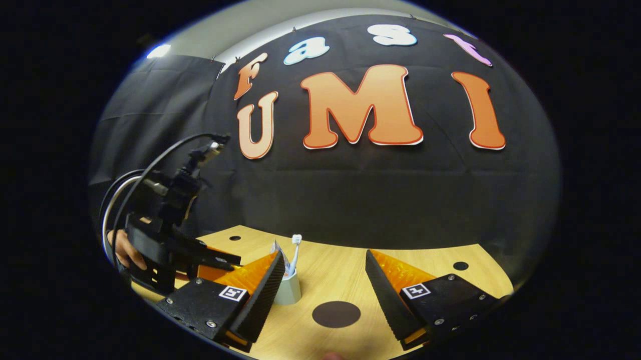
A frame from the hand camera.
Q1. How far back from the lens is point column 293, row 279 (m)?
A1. 0.249 metres, roughly.

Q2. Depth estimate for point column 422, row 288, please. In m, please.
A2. Its depth is about 0.060 metres.

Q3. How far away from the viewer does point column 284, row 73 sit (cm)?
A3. Its depth is about 48.7 centimetres.

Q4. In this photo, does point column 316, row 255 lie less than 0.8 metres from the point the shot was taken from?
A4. yes

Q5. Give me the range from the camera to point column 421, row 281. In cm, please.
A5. It's about 7.4 centimetres away.

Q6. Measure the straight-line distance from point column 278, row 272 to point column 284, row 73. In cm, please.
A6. approx 71.6 centimetres

